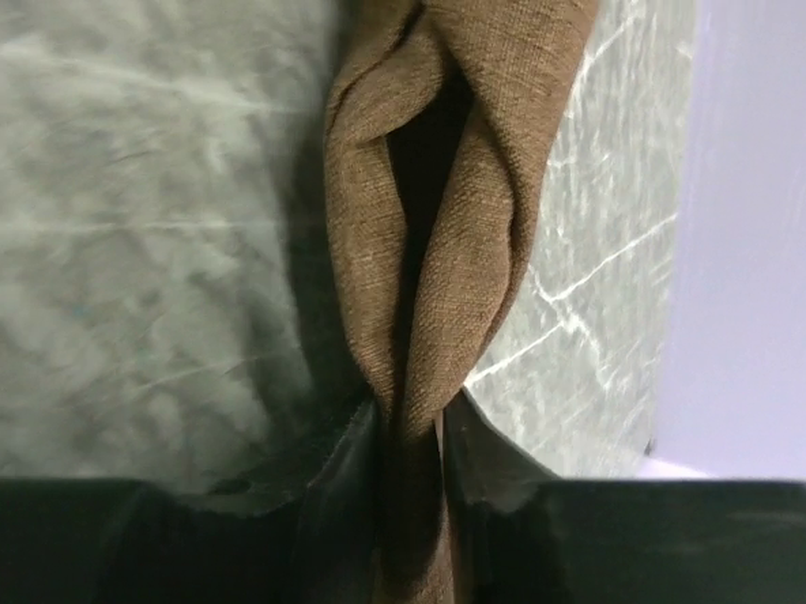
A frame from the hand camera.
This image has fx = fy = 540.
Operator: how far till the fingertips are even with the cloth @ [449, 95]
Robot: 4.3 centimetres
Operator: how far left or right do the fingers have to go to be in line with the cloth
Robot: right 0.9 centimetres
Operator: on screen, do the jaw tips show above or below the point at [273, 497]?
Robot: above
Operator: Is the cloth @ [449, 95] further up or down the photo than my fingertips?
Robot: up
